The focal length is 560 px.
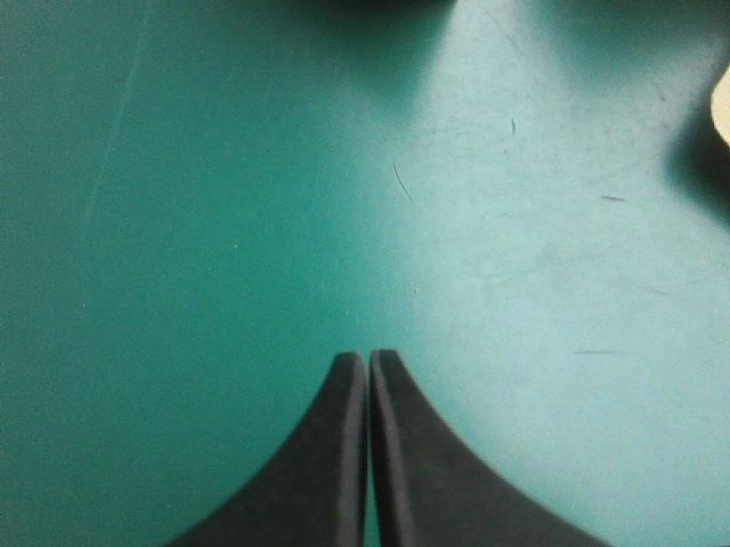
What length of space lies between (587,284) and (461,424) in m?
0.071

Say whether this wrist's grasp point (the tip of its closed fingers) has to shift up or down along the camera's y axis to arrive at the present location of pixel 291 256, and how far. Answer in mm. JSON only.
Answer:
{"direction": "up", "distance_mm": 27}

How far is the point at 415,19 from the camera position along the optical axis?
26.2 centimetres

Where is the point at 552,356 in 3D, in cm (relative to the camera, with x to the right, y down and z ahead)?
(7.0, 4.0, 20.6)

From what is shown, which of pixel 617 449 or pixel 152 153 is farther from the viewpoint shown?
pixel 152 153

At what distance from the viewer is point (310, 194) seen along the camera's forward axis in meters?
0.241

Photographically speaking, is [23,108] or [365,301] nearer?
[365,301]

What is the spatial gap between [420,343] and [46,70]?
0.229 m

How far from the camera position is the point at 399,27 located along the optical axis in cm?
26.2

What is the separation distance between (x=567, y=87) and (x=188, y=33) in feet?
0.590

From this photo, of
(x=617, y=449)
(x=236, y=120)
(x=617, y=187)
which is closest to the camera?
(x=617, y=449)

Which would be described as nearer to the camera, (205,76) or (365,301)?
(365,301)

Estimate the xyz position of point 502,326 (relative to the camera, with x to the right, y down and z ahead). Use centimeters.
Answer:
(5.3, 3.0, 21.2)

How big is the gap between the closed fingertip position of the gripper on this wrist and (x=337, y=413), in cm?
3.1

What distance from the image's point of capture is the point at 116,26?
0.941 feet

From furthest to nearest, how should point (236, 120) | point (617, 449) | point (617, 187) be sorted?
point (236, 120), point (617, 187), point (617, 449)

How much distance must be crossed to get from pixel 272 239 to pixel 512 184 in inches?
4.01

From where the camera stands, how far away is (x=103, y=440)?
219mm

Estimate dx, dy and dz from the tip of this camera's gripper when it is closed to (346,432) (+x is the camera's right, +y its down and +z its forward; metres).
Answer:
(-0.004, -0.004, -0.036)

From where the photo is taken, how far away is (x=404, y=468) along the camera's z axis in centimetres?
7.5

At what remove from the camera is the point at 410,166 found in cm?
23.9

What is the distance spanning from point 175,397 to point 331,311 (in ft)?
0.226

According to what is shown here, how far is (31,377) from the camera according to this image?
0.232m

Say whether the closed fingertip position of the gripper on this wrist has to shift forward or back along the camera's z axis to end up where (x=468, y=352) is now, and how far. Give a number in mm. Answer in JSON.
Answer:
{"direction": "forward", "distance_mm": 91}

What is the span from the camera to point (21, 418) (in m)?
0.227

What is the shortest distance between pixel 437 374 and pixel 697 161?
131 mm

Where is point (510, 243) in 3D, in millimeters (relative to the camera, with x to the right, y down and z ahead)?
(59, -1, 222)
